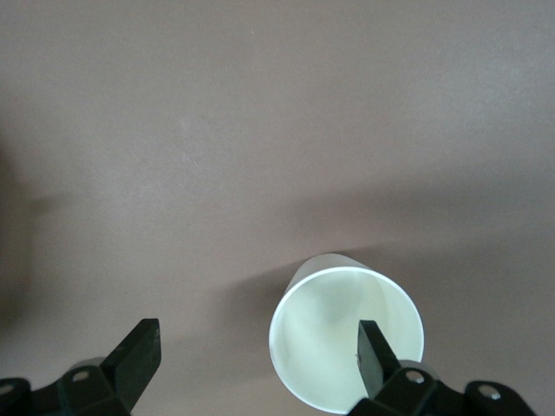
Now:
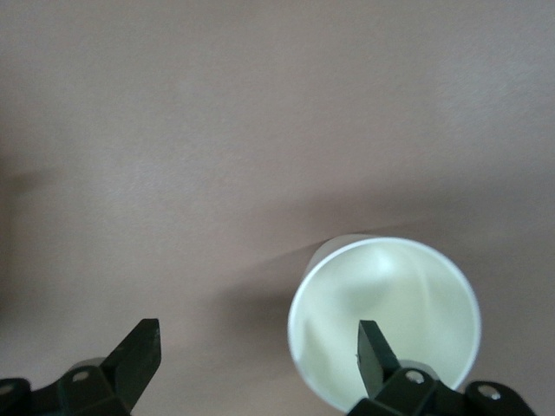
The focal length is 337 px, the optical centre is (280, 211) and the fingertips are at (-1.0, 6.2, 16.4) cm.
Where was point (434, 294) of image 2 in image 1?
[393, 303]
